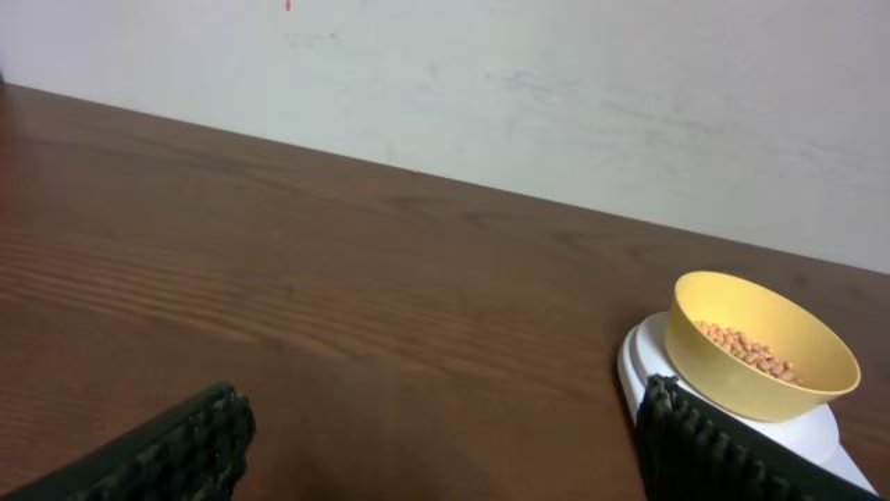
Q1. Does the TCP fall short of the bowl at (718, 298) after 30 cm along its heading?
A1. no

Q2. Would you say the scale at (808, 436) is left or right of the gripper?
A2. right

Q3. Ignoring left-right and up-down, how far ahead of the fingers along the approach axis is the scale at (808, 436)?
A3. ~14.0 cm

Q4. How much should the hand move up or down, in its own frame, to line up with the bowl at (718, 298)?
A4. 11.7 cm down

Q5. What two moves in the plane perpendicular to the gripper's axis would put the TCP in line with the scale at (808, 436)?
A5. 23.6 cm right, then 16.5 cm down

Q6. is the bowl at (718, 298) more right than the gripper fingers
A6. yes

